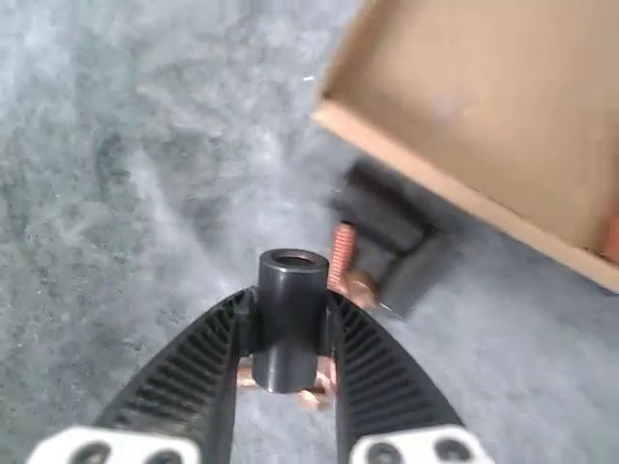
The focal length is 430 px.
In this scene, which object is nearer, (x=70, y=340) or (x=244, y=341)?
(x=244, y=341)

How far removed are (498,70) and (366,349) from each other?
0.114m

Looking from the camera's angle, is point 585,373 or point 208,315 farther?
point 585,373

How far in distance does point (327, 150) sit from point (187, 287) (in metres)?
0.077

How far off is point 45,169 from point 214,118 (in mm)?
67

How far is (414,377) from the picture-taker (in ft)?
0.307

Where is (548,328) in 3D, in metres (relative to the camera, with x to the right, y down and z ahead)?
(0.091, 0.038, 0.174)

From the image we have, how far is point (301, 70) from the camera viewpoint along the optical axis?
0.158 m

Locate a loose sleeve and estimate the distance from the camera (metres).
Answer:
(387, 227), 0.155 metres

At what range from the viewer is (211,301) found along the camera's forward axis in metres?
0.174

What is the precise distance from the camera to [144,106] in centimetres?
16.0

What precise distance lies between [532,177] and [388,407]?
0.371 ft

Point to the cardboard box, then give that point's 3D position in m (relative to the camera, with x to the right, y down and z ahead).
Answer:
(484, 87), at (0.059, -0.052, 0.157)

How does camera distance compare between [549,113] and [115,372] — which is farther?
[115,372]

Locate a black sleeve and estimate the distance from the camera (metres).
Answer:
[288, 319], 0.112 metres

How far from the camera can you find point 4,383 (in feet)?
0.601

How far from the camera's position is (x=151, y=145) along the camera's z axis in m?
0.163

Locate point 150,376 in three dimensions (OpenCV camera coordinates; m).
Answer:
(-0.035, 0.030, 0.090)

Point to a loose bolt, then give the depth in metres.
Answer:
[341, 256], 0.166 metres

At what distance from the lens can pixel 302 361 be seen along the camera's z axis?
11.5 centimetres

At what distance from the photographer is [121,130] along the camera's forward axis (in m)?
0.162
